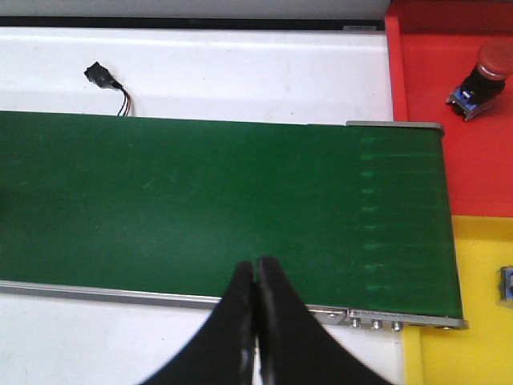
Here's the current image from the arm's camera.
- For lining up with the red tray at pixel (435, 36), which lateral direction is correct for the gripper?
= right
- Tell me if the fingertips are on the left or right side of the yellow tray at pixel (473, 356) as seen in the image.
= left
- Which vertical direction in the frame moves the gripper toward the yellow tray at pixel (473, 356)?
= down
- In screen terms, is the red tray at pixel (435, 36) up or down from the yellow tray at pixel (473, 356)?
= up
